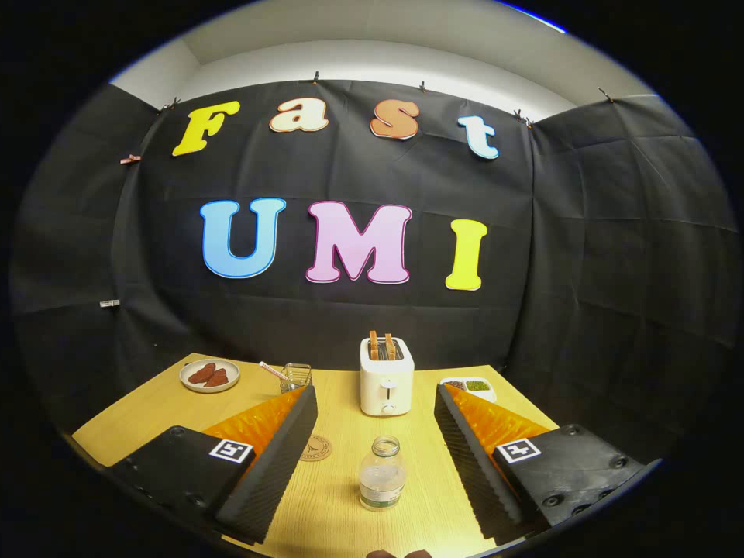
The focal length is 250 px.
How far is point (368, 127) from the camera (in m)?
0.767
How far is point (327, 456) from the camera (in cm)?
37.9
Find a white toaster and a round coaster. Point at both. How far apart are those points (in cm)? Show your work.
White toaster: pixel (385, 374), depth ≈ 52.3 cm
Round coaster: pixel (320, 446), depth ≈ 40.5 cm
Offset in the image plane ≈ 19.8 cm
Depth offset = 52.3 - 40.5 = 11.8 cm
Distance = √(offset in the image plane² + depth offset²) = √(19.8² + 11.8²) = 23.0 cm
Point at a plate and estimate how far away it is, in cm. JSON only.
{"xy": [192, 366], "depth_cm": 62.8}
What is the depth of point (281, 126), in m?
0.724
